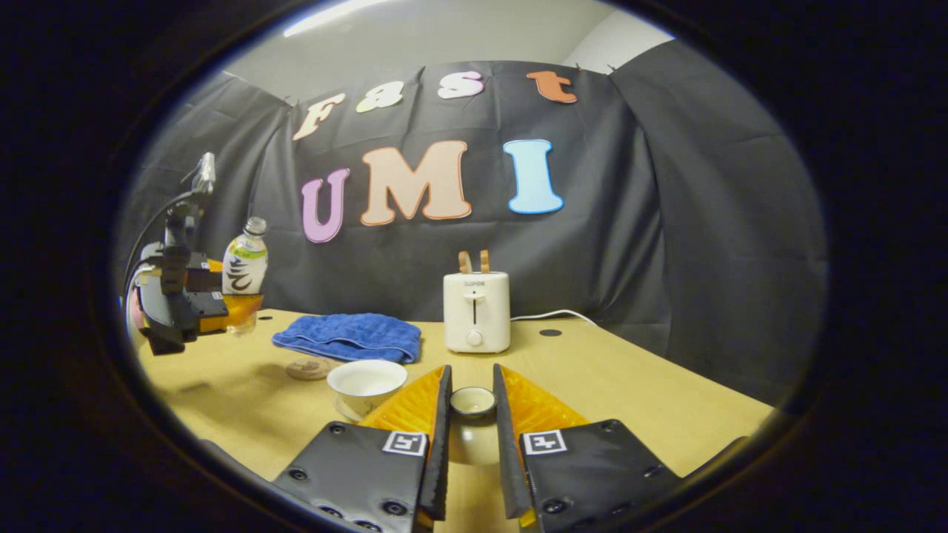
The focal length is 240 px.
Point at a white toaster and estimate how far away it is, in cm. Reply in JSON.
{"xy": [475, 291], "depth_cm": 47.2}
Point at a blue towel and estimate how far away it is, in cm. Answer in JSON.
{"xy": [350, 337], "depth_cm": 42.5}
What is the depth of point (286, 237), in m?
0.786
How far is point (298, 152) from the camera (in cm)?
79.0
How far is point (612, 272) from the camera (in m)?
0.739
